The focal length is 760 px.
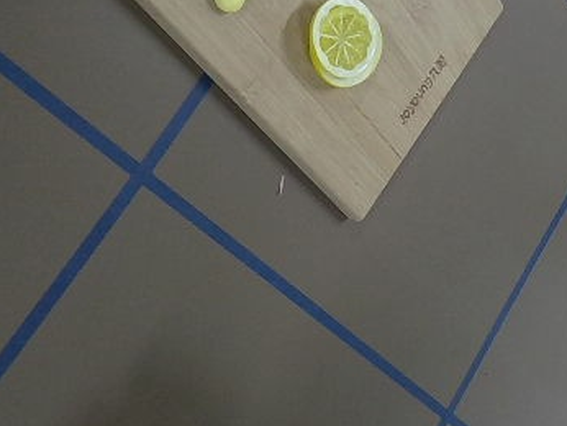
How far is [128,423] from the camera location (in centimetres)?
53.1

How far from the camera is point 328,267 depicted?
0.609 meters

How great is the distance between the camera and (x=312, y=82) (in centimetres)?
56.0

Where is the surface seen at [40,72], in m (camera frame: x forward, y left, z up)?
(0.467, 0.144, 0.083)

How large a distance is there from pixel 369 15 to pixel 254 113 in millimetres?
113

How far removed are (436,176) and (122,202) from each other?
28.7cm

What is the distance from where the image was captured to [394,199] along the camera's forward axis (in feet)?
2.094

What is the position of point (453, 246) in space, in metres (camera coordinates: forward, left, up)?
(0.687, -0.155, -0.031)

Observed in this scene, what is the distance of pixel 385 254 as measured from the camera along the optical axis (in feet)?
2.108

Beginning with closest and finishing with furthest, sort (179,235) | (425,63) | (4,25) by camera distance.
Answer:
1. (4,25)
2. (179,235)
3. (425,63)

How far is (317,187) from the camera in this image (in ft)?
1.941

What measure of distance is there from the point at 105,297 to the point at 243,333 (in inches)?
4.44

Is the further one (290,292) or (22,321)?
(290,292)

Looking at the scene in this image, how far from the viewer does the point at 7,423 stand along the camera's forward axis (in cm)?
48.6

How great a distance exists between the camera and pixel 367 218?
625mm

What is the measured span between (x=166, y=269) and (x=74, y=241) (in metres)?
0.067

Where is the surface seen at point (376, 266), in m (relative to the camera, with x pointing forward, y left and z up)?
(0.638, -0.078, -0.045)

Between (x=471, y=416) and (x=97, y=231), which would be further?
(x=471, y=416)

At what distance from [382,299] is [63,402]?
0.273 m

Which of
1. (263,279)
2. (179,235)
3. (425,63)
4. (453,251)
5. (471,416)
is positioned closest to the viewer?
(179,235)

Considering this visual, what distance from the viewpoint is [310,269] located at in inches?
23.63

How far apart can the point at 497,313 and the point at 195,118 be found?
1.238ft
